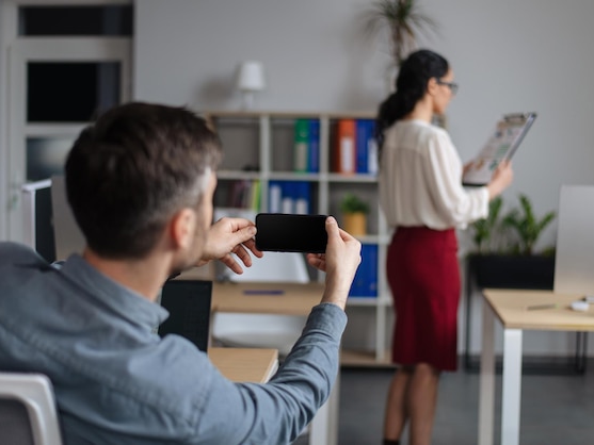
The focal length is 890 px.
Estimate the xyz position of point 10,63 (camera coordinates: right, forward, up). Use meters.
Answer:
(-2.02, 6.23, 1.12)

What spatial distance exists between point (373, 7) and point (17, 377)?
4.99 metres

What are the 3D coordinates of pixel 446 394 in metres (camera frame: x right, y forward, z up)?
(0.85, 5.03, -0.98)

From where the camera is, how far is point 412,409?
11.7ft

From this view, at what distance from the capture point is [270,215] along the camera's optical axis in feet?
5.61

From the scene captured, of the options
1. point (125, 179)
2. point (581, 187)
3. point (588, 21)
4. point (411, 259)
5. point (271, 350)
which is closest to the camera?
point (125, 179)

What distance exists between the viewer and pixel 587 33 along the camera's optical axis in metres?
5.68

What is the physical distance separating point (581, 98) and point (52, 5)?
3642 millimetres

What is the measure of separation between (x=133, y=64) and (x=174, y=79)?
1.07 feet

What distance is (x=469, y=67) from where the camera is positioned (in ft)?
18.8

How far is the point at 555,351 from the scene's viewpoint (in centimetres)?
582

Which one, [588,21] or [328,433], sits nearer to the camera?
[328,433]

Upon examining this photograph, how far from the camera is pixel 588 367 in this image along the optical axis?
567cm

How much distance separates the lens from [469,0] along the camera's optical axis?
5709mm

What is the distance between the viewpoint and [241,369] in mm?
2238

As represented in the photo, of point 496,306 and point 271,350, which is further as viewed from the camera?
point 496,306

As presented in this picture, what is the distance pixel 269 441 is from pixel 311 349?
0.18m

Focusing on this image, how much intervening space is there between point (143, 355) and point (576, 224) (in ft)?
7.29

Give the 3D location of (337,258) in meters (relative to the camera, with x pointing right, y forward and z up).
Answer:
(0.07, 1.46, -0.06)

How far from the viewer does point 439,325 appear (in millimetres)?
3581

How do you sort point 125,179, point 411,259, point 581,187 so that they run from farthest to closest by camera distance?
1. point 411,259
2. point 581,187
3. point 125,179

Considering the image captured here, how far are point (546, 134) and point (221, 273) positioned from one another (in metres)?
2.43

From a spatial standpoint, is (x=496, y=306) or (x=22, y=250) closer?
(x=22, y=250)
